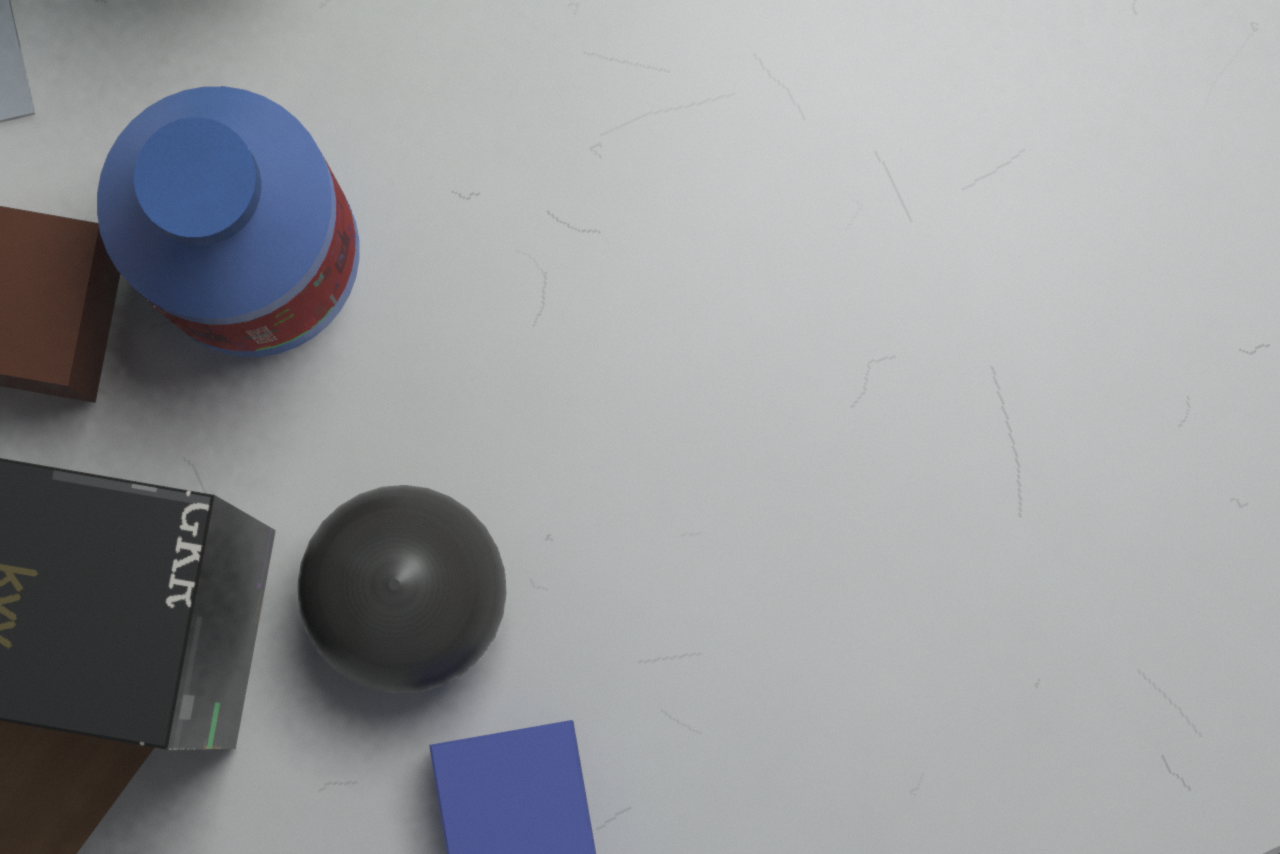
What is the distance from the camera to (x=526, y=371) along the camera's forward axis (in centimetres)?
93.1

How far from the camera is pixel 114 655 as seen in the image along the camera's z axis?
0.789 metres

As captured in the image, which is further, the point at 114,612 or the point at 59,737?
the point at 59,737

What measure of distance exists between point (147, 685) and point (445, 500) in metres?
0.127

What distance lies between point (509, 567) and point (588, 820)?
0.258ft

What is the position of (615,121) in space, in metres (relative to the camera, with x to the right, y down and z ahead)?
(-0.007, -0.087, 0.938)

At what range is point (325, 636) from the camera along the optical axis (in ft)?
2.886

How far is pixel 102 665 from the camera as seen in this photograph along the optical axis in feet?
2.587

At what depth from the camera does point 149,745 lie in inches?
30.99

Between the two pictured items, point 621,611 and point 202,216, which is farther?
point 621,611

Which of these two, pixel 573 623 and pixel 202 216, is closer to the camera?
pixel 202 216

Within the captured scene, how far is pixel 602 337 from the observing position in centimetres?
93.2

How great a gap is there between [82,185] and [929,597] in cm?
26.7

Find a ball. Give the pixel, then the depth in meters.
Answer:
[401, 589], 0.869 meters

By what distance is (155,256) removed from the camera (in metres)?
0.835

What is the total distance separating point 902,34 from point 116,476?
0.839ft

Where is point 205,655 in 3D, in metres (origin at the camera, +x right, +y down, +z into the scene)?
(-0.109, 0.057, 0.825)

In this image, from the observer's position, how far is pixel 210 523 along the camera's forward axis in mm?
794
